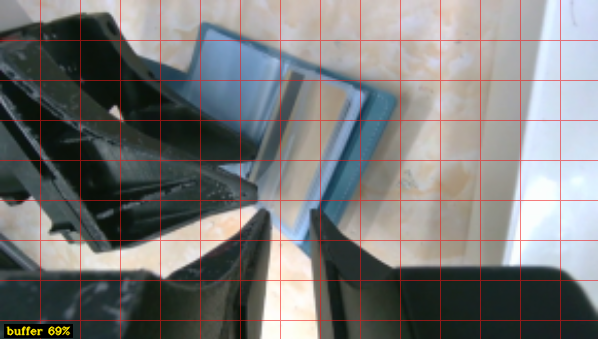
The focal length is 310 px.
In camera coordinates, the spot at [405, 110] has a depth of 18.1cm.
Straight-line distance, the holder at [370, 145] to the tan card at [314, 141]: 3.4cm.
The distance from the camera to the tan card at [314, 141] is 18.8cm.
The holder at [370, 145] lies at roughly 17.8cm from the camera.
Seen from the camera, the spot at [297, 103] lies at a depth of 19.5cm.
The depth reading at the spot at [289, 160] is 20.1cm.
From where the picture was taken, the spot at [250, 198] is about 17.4cm away.
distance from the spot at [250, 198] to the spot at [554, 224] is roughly 16.1cm
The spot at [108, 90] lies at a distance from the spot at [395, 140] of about 17.3cm.
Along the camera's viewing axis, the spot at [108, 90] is 17.7cm out.
